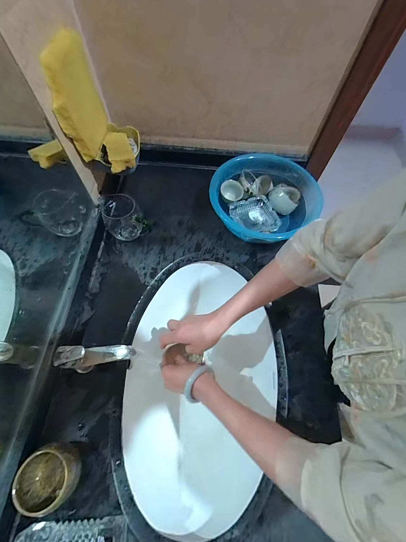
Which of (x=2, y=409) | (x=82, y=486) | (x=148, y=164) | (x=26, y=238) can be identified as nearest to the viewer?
(x=82, y=486)

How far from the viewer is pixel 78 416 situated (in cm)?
43.5

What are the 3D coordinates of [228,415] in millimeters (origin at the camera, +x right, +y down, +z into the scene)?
(40, 219, 364)

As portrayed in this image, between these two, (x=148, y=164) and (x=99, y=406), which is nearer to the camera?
(x=99, y=406)

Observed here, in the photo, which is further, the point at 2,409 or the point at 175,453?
the point at 175,453

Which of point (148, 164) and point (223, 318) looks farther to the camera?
point (148, 164)

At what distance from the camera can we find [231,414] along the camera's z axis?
0.365 metres

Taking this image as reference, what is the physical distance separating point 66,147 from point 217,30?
0.344 meters

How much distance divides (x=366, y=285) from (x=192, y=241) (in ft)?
1.292

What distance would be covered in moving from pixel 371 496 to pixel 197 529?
351 millimetres

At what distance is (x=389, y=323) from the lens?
0.259 m

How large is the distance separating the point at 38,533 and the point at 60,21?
2.645ft

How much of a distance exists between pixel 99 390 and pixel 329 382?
17.78 inches

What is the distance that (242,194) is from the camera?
0.636 m

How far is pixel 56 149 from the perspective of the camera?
48.1 cm

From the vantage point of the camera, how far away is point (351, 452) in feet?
0.951

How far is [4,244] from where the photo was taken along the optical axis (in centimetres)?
59.0

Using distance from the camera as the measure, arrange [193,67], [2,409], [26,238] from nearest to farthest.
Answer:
[2,409] < [193,67] < [26,238]

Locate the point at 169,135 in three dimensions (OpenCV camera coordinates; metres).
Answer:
(-0.091, -0.371, 0.654)

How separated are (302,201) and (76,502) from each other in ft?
2.462

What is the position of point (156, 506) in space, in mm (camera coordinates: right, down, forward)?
(-83, 422, 429)

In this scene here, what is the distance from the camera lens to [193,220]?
25.51 inches

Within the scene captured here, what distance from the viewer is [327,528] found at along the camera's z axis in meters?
0.248
